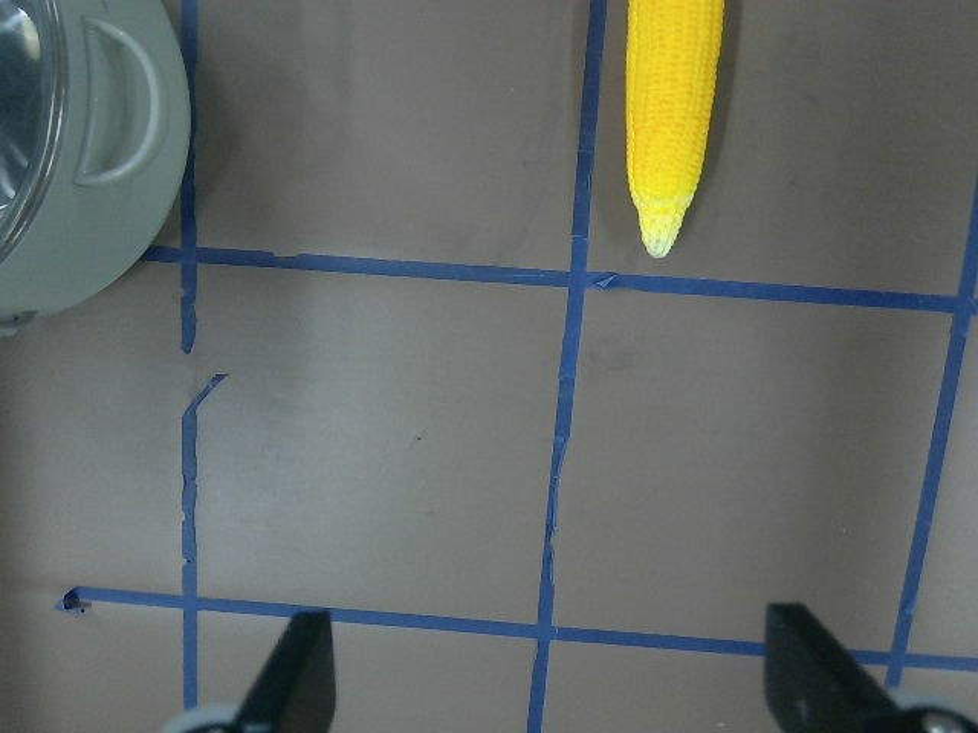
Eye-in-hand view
For a straight-on approach to the corn at (674,34), what lateral and vertical repositioning does the gripper need first (millimetres)?
Answer:
right by 80 mm, up by 208 mm
How far is the corn at (674,34) in front of your fingers, counting only the direction they point (millimetres)?
Answer:
229 mm
